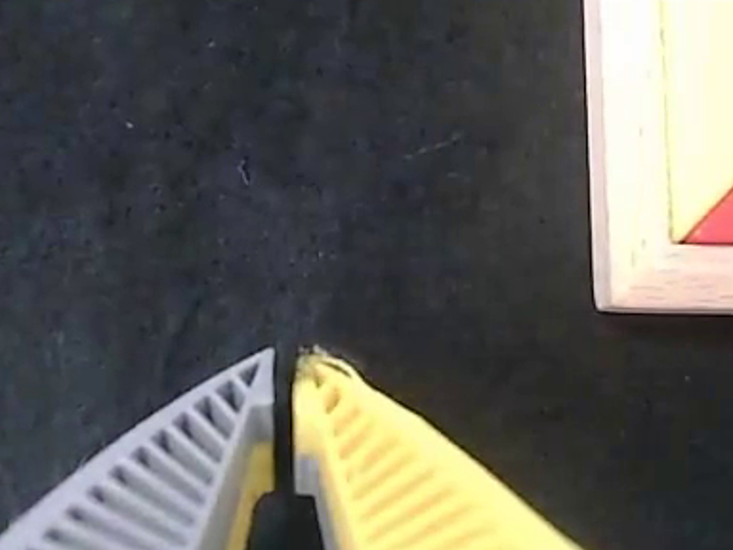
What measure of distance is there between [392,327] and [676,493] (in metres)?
0.051

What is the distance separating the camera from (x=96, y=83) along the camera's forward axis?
14.2cm

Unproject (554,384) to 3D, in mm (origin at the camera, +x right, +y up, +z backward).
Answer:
(30, -17, -140)

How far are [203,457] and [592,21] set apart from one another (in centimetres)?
9.3

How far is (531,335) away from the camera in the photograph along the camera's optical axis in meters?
0.141

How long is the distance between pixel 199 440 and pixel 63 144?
0.061m

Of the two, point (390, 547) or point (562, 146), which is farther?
point (562, 146)

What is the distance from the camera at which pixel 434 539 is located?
0.305 ft

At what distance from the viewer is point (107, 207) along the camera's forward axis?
14.1 cm

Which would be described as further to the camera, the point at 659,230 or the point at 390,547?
the point at 659,230

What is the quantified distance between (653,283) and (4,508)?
4.25 inches

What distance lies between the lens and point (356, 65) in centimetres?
14.3

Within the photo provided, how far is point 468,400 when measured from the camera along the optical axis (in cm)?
14.0

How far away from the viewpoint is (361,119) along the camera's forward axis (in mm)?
143

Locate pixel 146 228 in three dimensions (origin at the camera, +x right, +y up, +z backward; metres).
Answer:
(-0.036, 0.008, -0.141)

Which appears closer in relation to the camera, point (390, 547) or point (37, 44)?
point (390, 547)

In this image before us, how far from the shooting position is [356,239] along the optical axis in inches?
5.57

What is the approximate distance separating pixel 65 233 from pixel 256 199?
0.032m

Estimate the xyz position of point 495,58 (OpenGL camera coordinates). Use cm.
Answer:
(2.1, 3.6, -14.4)

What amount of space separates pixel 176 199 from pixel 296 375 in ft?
0.117

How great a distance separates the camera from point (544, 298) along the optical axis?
14.1cm
